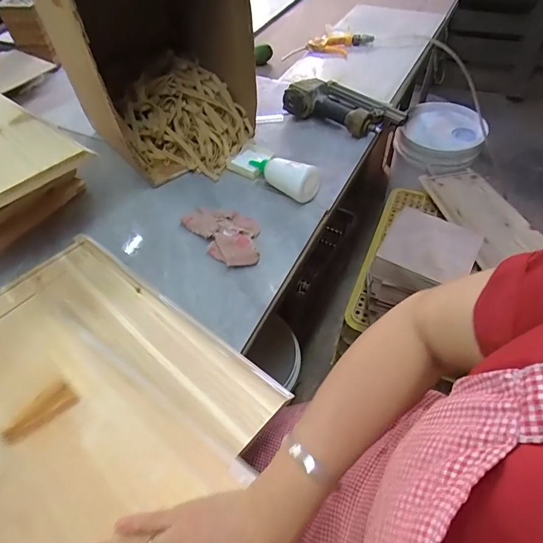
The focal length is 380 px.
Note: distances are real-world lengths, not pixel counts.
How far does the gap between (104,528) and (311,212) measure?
20.33 inches

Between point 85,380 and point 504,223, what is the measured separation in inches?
44.18

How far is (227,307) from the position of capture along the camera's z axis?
0.554 m

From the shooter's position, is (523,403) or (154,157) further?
(154,157)

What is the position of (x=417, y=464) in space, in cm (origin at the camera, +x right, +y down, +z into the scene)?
(8.1, 10.7, 21.0)

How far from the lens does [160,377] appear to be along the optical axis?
46.9 cm

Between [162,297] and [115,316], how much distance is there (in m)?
0.070

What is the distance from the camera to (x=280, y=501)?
0.312 metres

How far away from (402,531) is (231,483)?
224 millimetres

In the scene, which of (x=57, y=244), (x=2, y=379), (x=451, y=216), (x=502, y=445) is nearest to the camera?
(x=502, y=445)

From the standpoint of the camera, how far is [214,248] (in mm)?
603

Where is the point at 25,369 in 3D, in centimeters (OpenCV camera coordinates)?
(-30.0, 12.0, 46.2)

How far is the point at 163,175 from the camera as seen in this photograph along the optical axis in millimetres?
737

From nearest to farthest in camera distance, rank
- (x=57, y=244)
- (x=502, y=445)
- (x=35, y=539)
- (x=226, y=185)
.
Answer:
(x=502, y=445) < (x=35, y=539) < (x=57, y=244) < (x=226, y=185)

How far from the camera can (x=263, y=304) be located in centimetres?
55.0

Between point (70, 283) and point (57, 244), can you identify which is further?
point (57, 244)

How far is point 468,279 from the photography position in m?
0.309

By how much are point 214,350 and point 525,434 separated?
14.77 inches

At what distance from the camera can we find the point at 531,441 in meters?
0.165

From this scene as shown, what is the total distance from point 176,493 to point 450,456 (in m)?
0.272

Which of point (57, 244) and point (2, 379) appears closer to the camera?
point (2, 379)

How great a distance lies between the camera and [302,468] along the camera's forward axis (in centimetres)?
31.8

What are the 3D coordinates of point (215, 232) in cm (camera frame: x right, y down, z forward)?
(-8.9, -6.2, 60.4)
